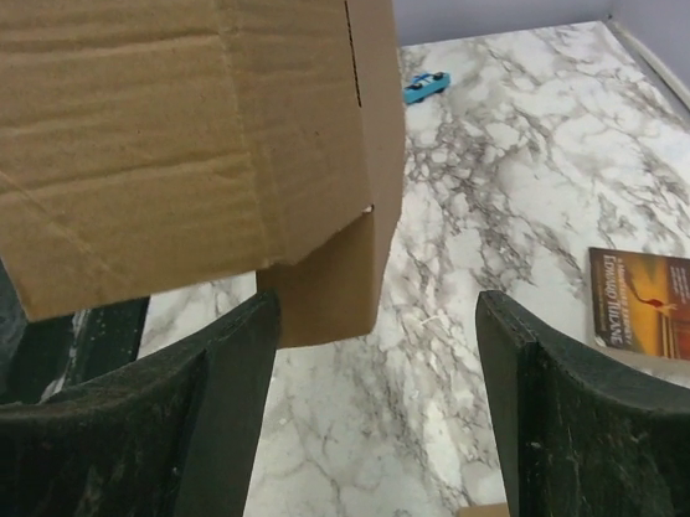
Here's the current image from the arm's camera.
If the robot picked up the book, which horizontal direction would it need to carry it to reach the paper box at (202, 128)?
left
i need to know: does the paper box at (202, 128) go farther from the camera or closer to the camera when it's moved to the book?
farther
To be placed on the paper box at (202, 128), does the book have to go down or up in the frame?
up
